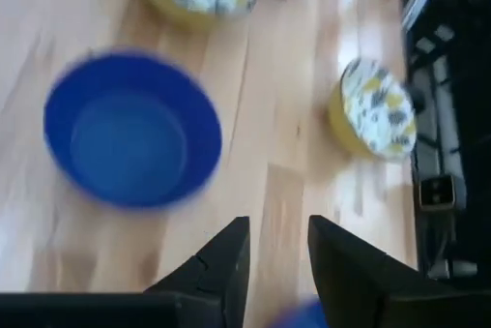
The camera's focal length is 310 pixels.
1. Teleop here, how wide is the blue bowl at pixel (133, 131) so I can set the jaws?
Roughly 11.7 cm.
2. From this vantage point, how far off is the cream floral mini bowl at pixel (370, 105)?
I'd say 40.2 cm.
3. What distance is there between the blue bowl at pixel (133, 131) and the cream floral mini bowl at pixel (370, 105)?
~29.2 cm
